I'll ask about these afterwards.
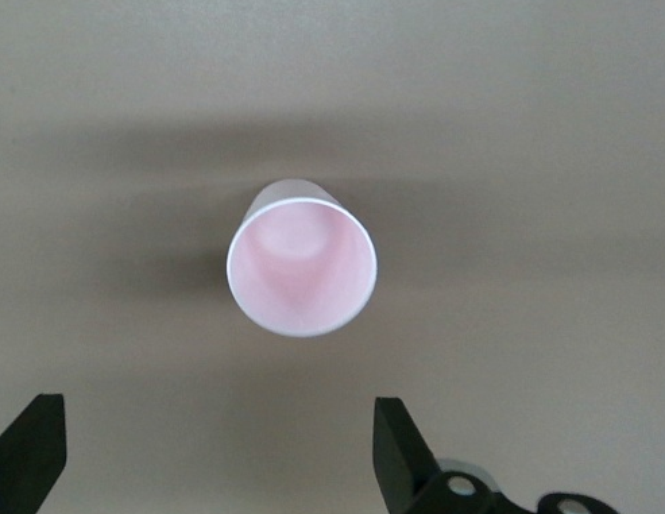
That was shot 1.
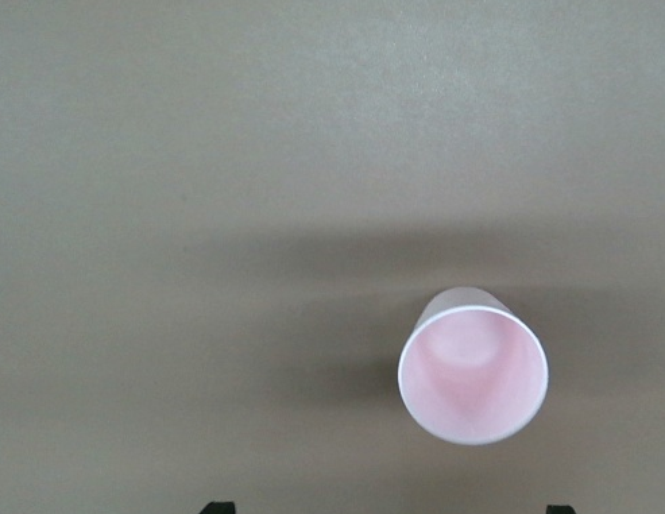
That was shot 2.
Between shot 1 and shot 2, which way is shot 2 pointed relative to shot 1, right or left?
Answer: Left
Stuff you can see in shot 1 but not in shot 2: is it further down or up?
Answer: Down
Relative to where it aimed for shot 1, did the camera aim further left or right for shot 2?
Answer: Left
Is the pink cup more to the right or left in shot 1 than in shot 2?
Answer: Left
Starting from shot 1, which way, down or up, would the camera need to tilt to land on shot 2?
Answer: Up
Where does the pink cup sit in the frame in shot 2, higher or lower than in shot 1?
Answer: Lower
